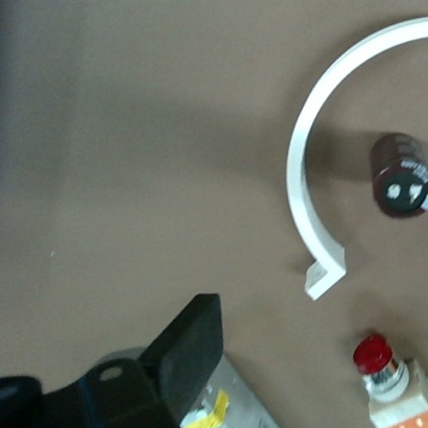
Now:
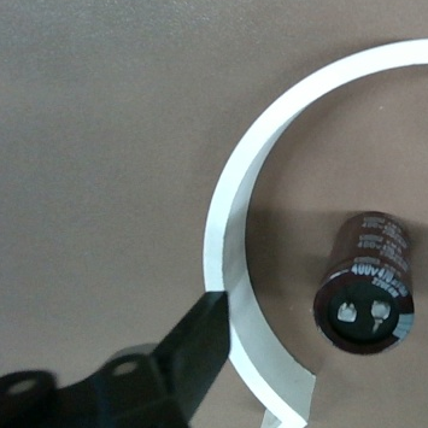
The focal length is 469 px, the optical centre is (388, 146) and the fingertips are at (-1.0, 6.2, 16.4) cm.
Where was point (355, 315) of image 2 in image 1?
[399, 193]
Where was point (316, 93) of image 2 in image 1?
[376, 50]
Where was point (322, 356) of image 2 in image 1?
[351, 233]
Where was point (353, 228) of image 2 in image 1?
[388, 142]
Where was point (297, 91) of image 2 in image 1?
[361, 46]
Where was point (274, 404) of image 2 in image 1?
[323, 259]
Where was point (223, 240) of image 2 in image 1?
[304, 144]
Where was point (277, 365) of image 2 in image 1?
[323, 236]
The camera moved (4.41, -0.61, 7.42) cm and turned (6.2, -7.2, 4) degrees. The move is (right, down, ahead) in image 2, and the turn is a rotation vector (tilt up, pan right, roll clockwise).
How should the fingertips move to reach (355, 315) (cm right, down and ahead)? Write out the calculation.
Same point in image 1: (399, 193)
Lens distortion: small
Corrected for the turn = (399, 193) rotated by (-6.2, 7.2, -4) degrees = (464, 243)
Parallax in x = 464 - 355 = 109 px
Pixels from centre = 464 - 388 = 76 px
Depth = (focal length · move right - pixels from centre · move ahead) / parallax = (469 · 4.41 - 76 · 7.42) / 109 = (2068.29 - 563.92) / 109 = 1504.37 / 109 = 13.8 cm
Right of the camera = (x - centre x) · depth / focal length = (355 - 388) · 13.8 / 469 = -1.0 cm
Down from the camera = (y - centre y) · depth / focal length = (315 - 146) · 13.8 / 469 = 5.0 cm
Offset = (right, down, depth) - fingertips = (-1.0, 5.0, 13.8) - (-1.0, 6.2, 16.4) = (0.0, -1.2, -2.6) cm
Is that point where the fingertips would close? maybe
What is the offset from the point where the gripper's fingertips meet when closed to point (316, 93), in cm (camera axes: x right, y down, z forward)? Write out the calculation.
Same point in image 1: (376, 50)
Lens distortion: small
Corrected for the turn = (376, 50) rotated by (-6.2, 7.2, -4) degrees = (430, 101)
Parallax in x = 430 - 316 = 114 px
Pixels from centre = 430 - 388 = 42 px
Depth = (focal length · move right - pixels from centre · move ahead) / parallax = (469 · 4.41 - 42 · 7.42) / 114 = (2068.29 - 311.64) / 114 = 1756.65 / 114 = 15.4 cm
Right of the camera = (x - centre x) · depth / focal length = (316 - 388) · 15.4 / 469 = -2.4 cm
Down from the camera = (y - centre y) · depth / focal length = (93 - 146) · 15.4 / 469 = -1.7 cm
Offset = (right, down, depth) - fingertips = (-2.4, -1.7, 15.4) - (-1.0, 6.2, 16.4) = (-1.4, -7.9, -1.0) cm
Is that point where the fingertips would close? no
